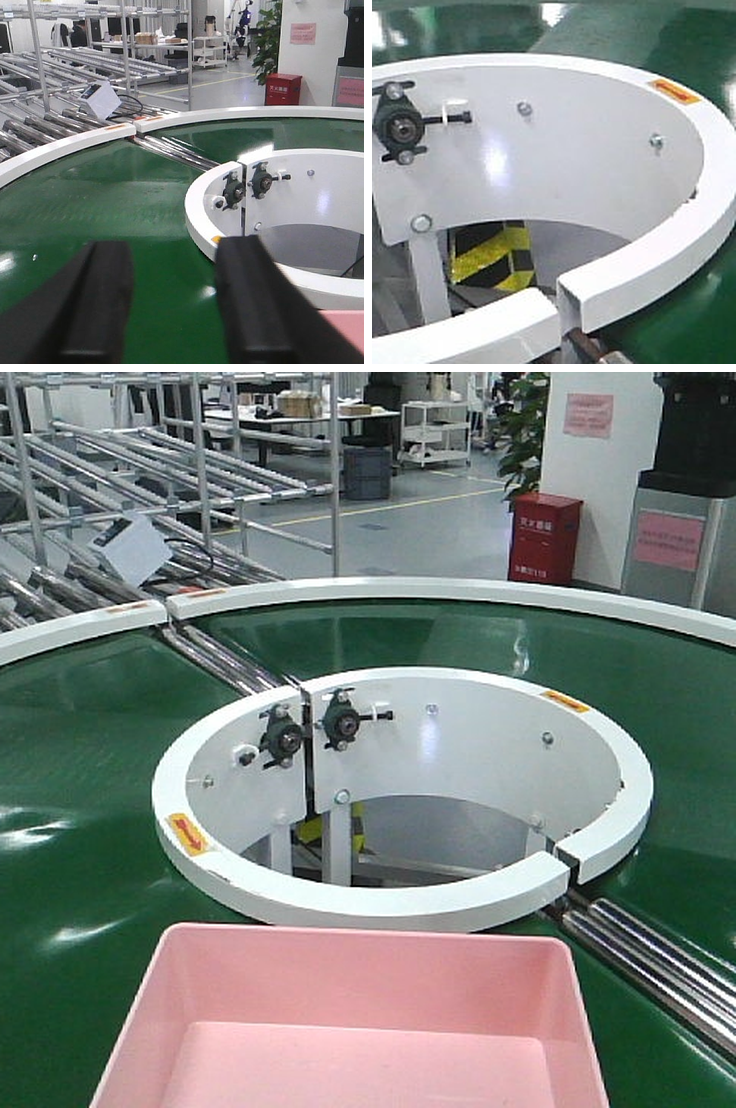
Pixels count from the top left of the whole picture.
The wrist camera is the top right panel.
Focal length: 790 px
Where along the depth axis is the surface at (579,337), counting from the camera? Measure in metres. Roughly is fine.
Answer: About 0.59 meters.
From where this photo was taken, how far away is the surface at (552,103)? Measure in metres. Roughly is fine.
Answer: About 1.03 meters.
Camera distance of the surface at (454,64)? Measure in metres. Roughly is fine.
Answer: About 1.04 meters.
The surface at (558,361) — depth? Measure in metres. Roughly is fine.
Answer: About 0.59 meters.
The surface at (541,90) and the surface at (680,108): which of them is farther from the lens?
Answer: The surface at (541,90).
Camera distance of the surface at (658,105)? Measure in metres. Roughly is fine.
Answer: About 0.91 meters.
